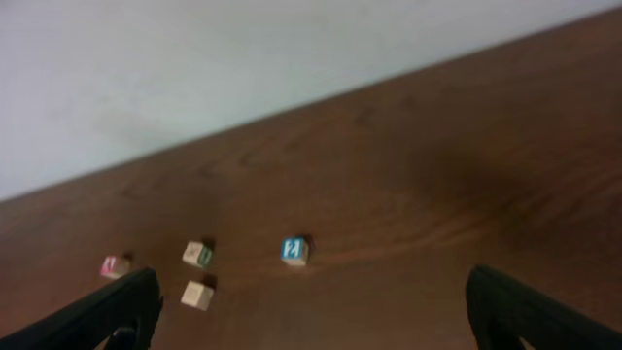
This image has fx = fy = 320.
Question: Work out how far the surface at [181, 44] is from the camera's viewpoint.
Answer: I'd say 569 millimetres.

Question: Work out how far the surface at [569, 143] is from the camera's viewpoint.
Answer: About 436 millimetres from the camera.

Question: The surface at [279, 297] or the surface at [236, 56], farther from camera?
Answer: The surface at [236, 56] sits farther back.

Question: Next, the distance between the surface at [332, 179] and the surface at [390, 90].
Answer: Roughly 213 millimetres.

Question: Determine the distance from the surface at [105, 195] to the surface at [236, 56].
Answer: Close to 439 millimetres.

Question: Work out how far the surface at [390, 90] is from the camera's viewpoint.
Answer: Maybe 600 millimetres.

